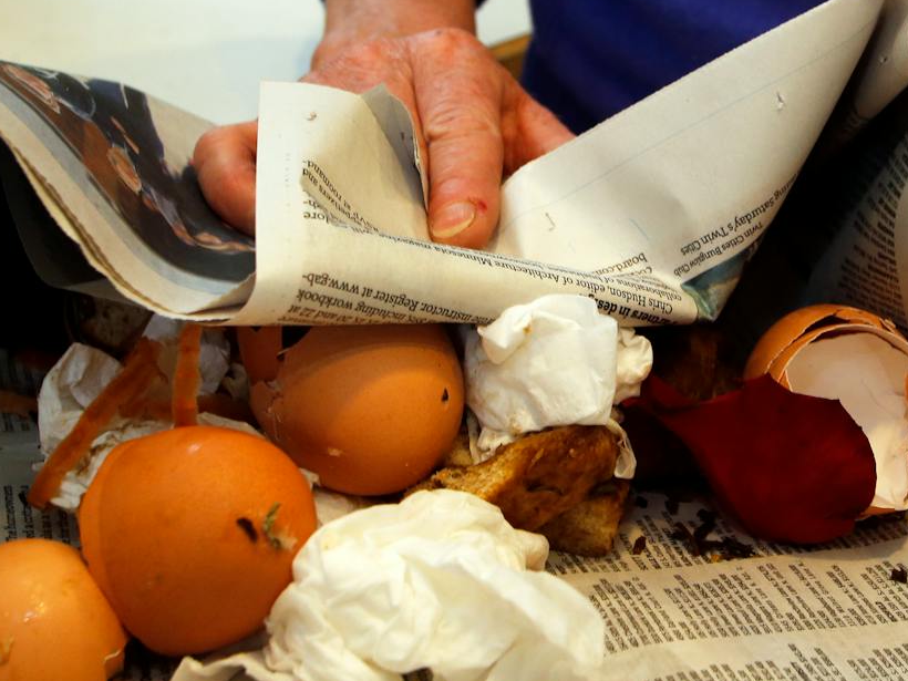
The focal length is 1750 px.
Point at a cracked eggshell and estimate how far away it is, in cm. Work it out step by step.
Position in the image: (194, 534)
Endpoints: (115, 612), (279, 452)
Span in the image = sqrt((279 - 115)^2 + (612 - 452)^2) = 229 px
True span ≈ 4.5 cm
Distance from the camera = focal length * true span / span in the image = 1750 * 4.5 / 229 = 34.4 cm
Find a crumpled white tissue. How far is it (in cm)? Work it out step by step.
Position in the image: (439, 627)
Endpoints: (183, 658), (599, 661)
Span in the image = sqrt((599 - 183)^2 + (661 - 658)^2) = 416 px
True span ≈ 8.1 cm
Distance from the camera = focal length * true span / span in the image = 1750 * 8.1 / 416 = 34.1 cm
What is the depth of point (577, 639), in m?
0.341
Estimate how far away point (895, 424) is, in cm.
40.7
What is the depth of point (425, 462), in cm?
37.4
